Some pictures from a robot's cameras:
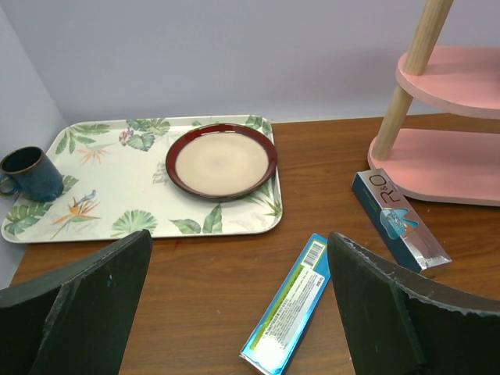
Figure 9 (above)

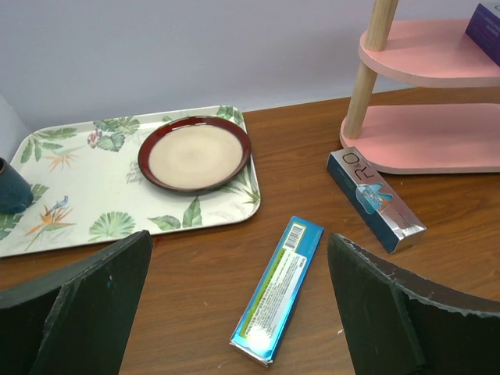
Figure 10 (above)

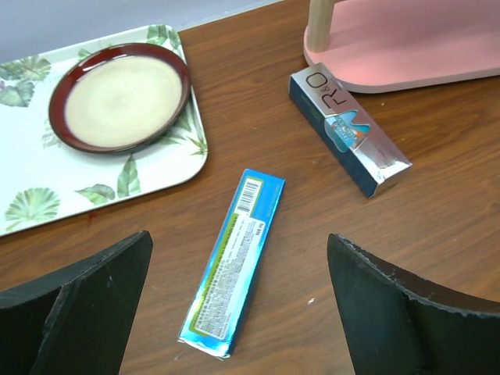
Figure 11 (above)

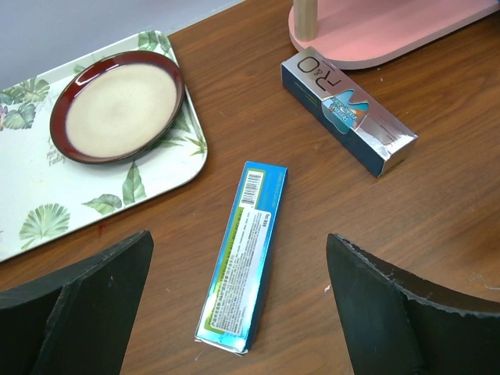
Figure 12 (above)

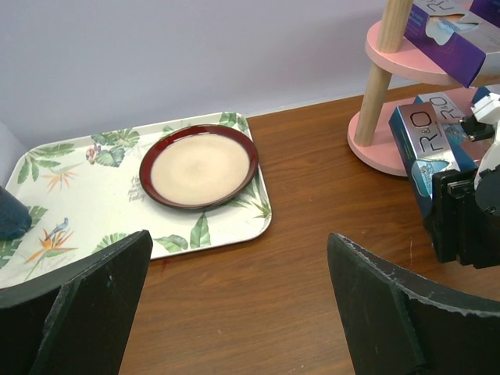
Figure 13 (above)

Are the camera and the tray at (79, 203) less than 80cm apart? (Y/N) Y
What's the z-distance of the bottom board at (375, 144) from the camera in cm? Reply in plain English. Measured from the camera, the bottom board at (375, 144) is 51.8cm away.
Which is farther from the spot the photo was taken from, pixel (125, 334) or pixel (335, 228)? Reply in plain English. Given pixel (125, 334) and pixel (335, 228), the farther one from the lens is pixel (335, 228).
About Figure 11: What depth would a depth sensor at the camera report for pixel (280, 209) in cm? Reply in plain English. Seen from the camera, pixel (280, 209) lies at a depth of 36.7cm.
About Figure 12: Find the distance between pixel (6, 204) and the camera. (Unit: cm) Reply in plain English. The distance from the camera to pixel (6, 204) comes out to 41.9cm.
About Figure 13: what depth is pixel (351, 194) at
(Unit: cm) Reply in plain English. From where the picture was taken, pixel (351, 194) is about 49.0cm away.
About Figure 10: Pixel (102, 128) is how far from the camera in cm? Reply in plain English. Measured from the camera, pixel (102, 128) is 64.0cm away.
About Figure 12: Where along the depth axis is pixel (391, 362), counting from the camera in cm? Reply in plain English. From the lens, pixel (391, 362) is about 8.0cm away.
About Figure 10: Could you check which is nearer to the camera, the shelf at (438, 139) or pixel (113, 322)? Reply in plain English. In the comparison between the shelf at (438, 139) and pixel (113, 322), the closer to the camera is pixel (113, 322).
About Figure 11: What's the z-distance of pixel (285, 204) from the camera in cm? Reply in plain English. Pixel (285, 204) lies at roughly 36.9cm from the camera.
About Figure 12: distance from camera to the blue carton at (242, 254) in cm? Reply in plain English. In camera coordinates, the blue carton at (242, 254) has a depth of 30.0cm.
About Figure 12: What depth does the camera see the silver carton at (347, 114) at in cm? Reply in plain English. The camera is separated from the silver carton at (347, 114) by 34.5cm.
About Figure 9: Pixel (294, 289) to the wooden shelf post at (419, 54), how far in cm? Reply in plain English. The distance from pixel (294, 289) to the wooden shelf post at (419, 54) is 34.9cm.
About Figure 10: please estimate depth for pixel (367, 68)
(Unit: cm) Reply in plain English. The camera is separated from pixel (367, 68) by 44.9cm.
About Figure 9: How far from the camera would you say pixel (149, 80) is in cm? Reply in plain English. The camera sees pixel (149, 80) at a depth of 61.9cm.
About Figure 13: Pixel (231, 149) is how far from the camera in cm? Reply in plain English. Relative to the camera, pixel (231, 149) sits at a depth of 55.7cm.
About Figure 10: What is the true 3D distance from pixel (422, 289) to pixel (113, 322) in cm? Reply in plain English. The distance separating pixel (422, 289) and pixel (113, 322) is roughly 10.1cm.
